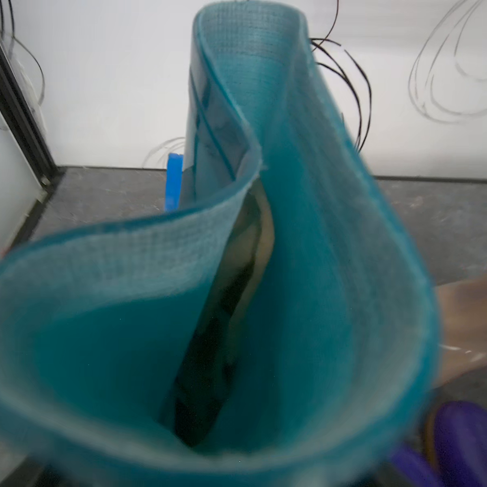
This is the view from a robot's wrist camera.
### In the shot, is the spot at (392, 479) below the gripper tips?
Yes.

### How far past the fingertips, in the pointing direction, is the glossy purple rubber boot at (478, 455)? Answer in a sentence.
Ignoring sideways offset, the glossy purple rubber boot at (478, 455) is ahead of the fingertips along the approach axis by 5.9 centimeters.

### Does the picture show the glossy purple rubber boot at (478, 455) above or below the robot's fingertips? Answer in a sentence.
The glossy purple rubber boot at (478, 455) appears below the robot's fingertips in the picture.

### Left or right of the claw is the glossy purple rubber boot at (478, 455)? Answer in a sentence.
To reach the glossy purple rubber boot at (478, 455), the hand has to go right.

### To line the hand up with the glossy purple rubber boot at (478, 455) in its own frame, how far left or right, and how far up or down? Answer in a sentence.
Aligning the claw with the glossy purple rubber boot at (478, 455) in the end effector's frame takes 21.4 centimeters right and 14.5 centimeters down.

